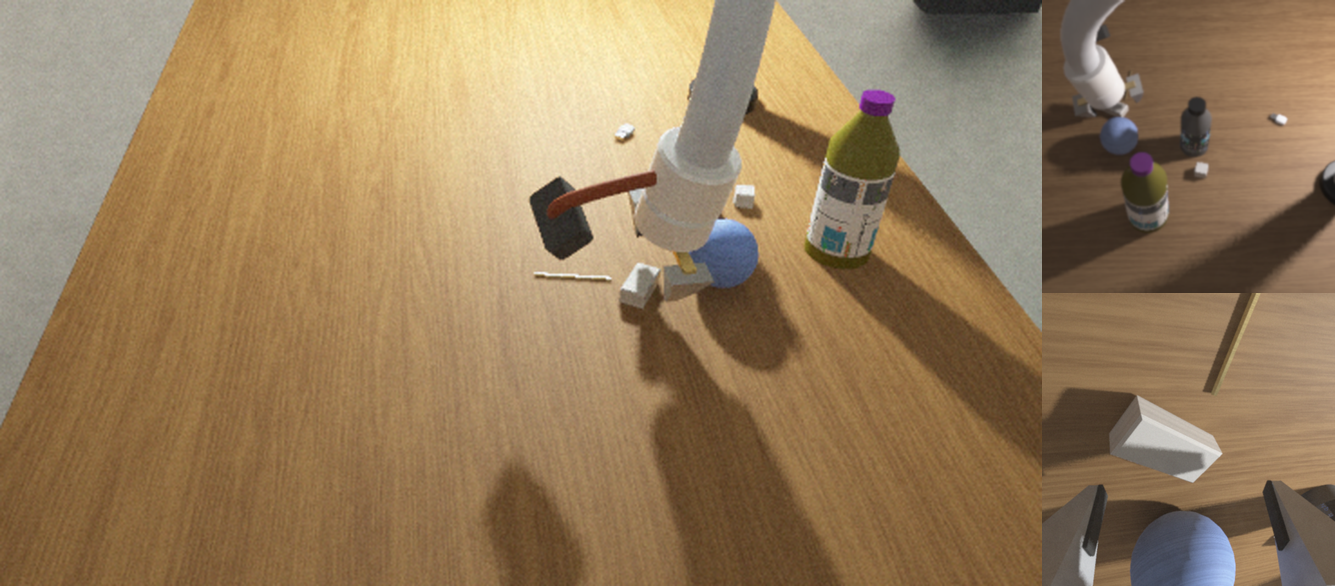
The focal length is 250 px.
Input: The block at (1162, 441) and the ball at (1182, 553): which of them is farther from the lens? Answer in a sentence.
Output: As for the block at (1162, 441) and the ball at (1182, 553), the farther away is the ball.
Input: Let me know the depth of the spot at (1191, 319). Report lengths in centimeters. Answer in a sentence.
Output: Relative to the camera, the spot at (1191, 319) sits at a depth of 9.6 cm.
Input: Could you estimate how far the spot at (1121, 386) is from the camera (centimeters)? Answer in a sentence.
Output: From the viewpoint of this photo, the spot at (1121, 386) is 10.6 cm away.
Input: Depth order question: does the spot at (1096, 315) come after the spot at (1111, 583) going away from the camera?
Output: nope
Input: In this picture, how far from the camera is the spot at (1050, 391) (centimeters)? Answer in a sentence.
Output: In this image, the depth of the spot at (1050, 391) is roughly 9.9 cm.
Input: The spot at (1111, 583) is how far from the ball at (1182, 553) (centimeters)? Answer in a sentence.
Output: The distance from the ball at (1182, 553) to the spot at (1111, 583) is 13.6 cm.
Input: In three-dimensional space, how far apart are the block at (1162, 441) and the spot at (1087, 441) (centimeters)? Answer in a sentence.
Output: The direct distance between the block at (1162, 441) and the spot at (1087, 441) works out to 3.9 cm.
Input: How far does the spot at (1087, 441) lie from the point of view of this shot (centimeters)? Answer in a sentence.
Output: The depth of the spot at (1087, 441) is 11.9 cm.
